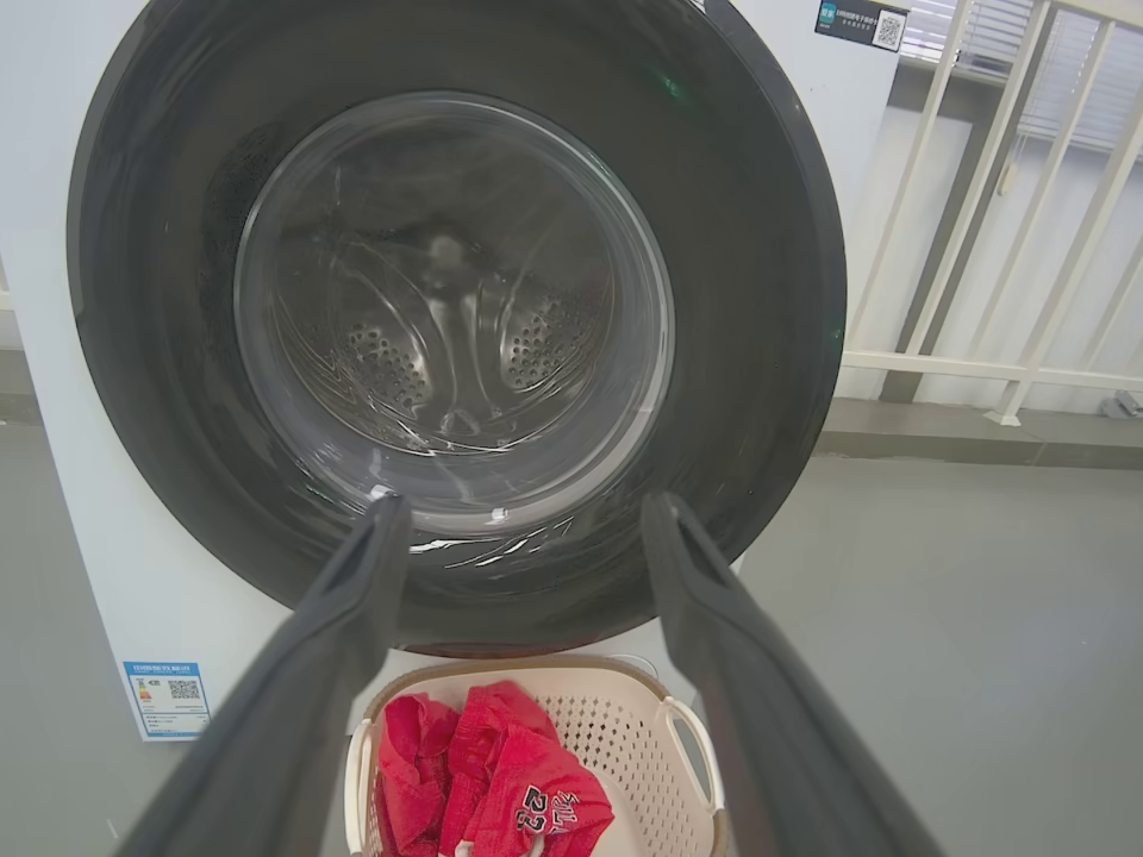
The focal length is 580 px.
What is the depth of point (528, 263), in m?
0.441
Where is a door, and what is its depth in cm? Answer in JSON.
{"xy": [751, 296], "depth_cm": 37.1}
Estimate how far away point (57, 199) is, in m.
0.349
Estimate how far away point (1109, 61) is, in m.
1.221
